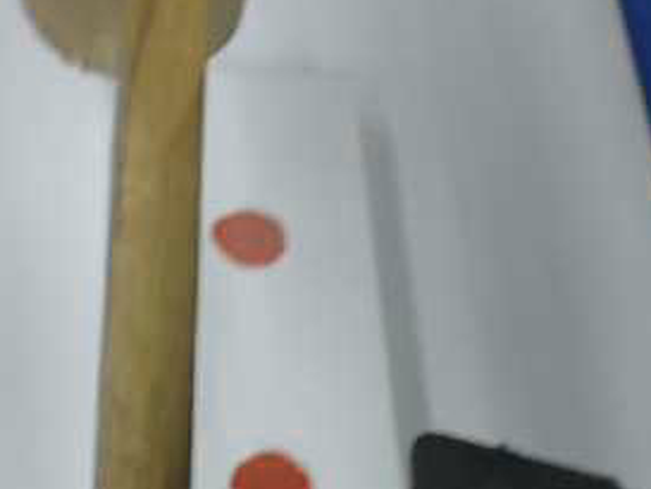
Operator: Let me check the distance from the spot at pixel (606, 156) to the spot at pixel (273, 370). [centimeters]
Robot: about 12.0 cm
Operator: How far is the raised white strip @ (320, 375) from me, looking through this camera, in centimeters?
Robot: about 34.3 cm
Operator: I want to know how far the spot at pixel (5, 430) is from the camera. [centimeters]
Robot: about 34.2 cm
Operator: Estimate depth: the spot at pixel (563, 201). [centimeters]
Robot: about 40.2 cm
